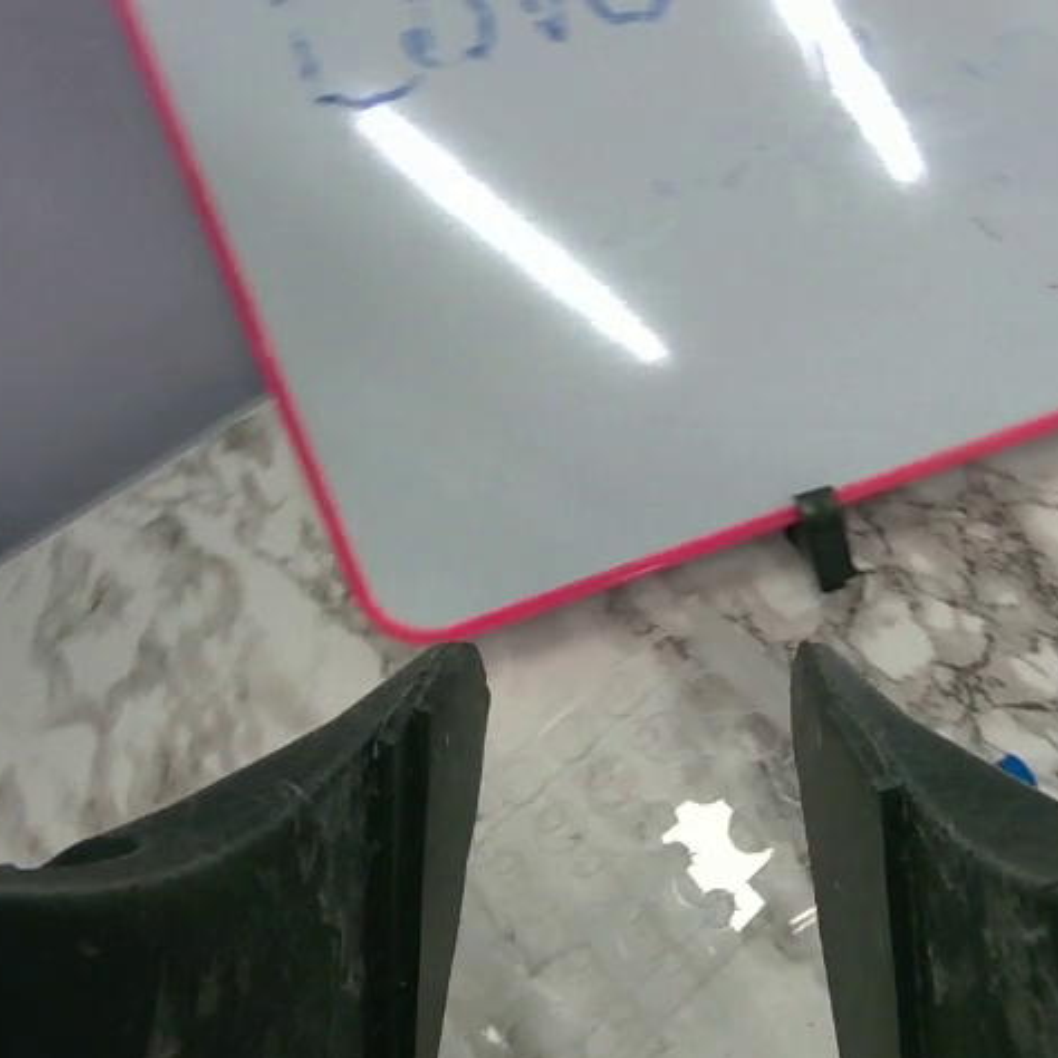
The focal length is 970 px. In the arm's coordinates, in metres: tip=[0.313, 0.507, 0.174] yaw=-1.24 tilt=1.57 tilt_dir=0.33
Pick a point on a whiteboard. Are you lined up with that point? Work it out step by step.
Whiteboard: at (686, 257)
Where the gripper would land if lowered vertically: (754, 963)
Offset right in the picture ≈ 0.002 m
Offset up in the picture ≈ 0.188 m
Picture right, in the arm's axes = (cos(yaw), sin(yaw)) = (cos(-1.24), sin(-1.24)) = (0.325, -0.946)
Picture up, in the arm's axes = (-sin(yaw), cos(yaw)) = (0.946, 0.325)
Move = offset right · picture right + offset up · picture up = 0.002 · (0.325, -0.946) + 0.188 · (0.946, 0.325) = (0.178, 0.059) m
Target = tip + move = (0.313, 0.507) + (0.178, 0.059) = (0.491, 0.566) m
Distance to move = √(0.178² + 0.059²) = 0.188 m
Lined up (within 0.02 m)? 0.188 ≥ 0.02, so no
